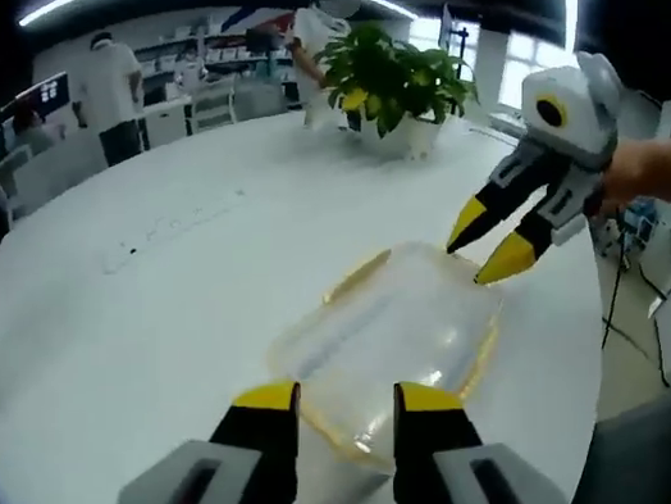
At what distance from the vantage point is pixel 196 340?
0.225 m

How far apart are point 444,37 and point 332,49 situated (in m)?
1.562

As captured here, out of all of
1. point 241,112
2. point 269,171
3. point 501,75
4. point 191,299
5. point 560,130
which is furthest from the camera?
point 501,75

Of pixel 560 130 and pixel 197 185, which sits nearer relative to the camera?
pixel 560 130

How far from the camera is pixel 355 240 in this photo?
1.170 ft

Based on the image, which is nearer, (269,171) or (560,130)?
(560,130)

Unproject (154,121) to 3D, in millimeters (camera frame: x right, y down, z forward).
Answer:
(-1894, -1352, 2102)

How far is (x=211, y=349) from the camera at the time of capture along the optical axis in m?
0.220

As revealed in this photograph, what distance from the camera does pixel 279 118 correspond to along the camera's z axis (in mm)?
986

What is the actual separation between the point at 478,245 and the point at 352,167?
12.38 inches

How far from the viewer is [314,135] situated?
0.773 m

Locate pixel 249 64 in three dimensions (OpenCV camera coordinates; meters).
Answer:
(-1.536, -3.230, 3.703)

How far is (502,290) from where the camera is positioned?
0.293 m

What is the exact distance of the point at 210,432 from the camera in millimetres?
159

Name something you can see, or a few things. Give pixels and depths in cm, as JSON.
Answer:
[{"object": "white table", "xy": [135, 312], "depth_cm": 23.9}]

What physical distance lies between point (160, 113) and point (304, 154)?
258.2 centimetres

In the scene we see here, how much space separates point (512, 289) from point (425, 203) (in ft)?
0.719

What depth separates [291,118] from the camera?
3.232 feet
